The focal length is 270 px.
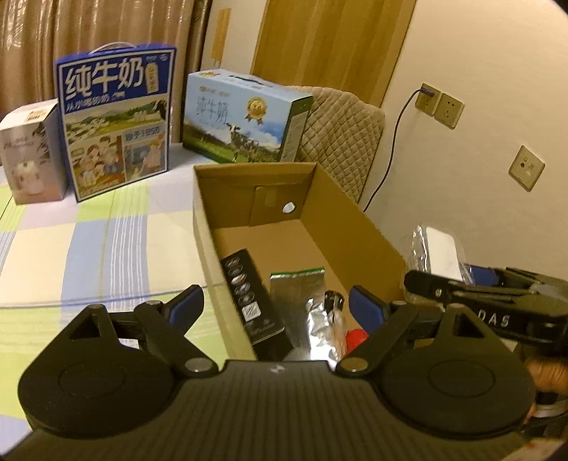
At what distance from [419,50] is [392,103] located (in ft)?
0.73

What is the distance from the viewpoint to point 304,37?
0.57 metres

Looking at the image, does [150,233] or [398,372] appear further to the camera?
[150,233]

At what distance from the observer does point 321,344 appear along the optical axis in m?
0.27

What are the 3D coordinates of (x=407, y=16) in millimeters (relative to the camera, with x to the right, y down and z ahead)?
(433, -693, 595)

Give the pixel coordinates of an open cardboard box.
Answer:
[213, 227]

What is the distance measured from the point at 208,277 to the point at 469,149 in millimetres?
725

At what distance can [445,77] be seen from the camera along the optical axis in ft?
1.91

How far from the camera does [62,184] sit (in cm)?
39.8

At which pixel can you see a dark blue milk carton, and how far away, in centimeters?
[117, 117], 38.0 centimeters

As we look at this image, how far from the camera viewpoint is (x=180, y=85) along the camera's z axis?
1.13 metres

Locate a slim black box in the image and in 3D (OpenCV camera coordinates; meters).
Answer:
(252, 301), at (-0.024, 0.075, 0.250)

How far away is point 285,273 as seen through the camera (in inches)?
15.21

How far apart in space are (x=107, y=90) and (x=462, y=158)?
85.2 centimetres

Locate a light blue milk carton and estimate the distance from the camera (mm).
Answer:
(241, 117), 519 mm

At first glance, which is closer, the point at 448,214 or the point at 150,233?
the point at 150,233

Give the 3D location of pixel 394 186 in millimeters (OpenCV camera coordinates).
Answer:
(406, -133, 854)

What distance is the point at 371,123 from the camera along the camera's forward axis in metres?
0.80

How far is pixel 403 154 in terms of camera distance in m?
0.80

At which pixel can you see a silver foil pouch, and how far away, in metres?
(302, 294), 0.331 metres

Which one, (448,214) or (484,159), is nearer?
(484,159)

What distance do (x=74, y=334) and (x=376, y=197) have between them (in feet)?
3.24

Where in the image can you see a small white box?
[32, 153]
